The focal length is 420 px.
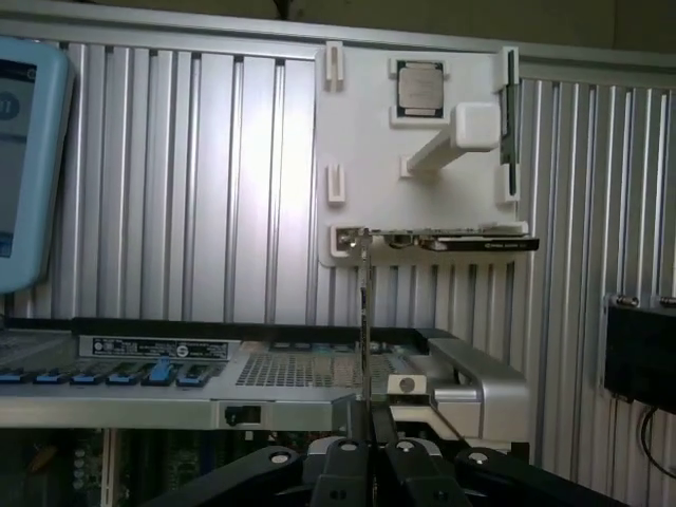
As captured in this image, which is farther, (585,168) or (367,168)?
(585,168)

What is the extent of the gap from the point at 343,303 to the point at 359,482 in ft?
1.040

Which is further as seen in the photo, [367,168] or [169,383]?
[367,168]

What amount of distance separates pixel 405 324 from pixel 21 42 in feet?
1.365

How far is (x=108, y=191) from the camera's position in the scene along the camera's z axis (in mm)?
385

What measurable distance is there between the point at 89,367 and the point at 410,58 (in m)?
0.400

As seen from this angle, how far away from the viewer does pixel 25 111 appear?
0.345m

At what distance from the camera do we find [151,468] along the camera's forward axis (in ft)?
1.226

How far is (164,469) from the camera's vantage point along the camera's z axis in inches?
14.79

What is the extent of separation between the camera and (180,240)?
38.9 cm

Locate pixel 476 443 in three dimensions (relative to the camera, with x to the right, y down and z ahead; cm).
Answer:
(8.3, 11.0, 24.5)

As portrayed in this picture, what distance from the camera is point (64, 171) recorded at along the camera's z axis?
1.245 feet

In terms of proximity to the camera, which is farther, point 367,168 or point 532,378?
point 532,378

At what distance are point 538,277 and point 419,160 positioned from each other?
0.601 feet

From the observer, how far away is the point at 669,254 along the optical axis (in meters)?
0.432

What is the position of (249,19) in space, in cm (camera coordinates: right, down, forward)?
(-8.4, -23.0, 39.7)

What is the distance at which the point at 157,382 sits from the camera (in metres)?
0.245

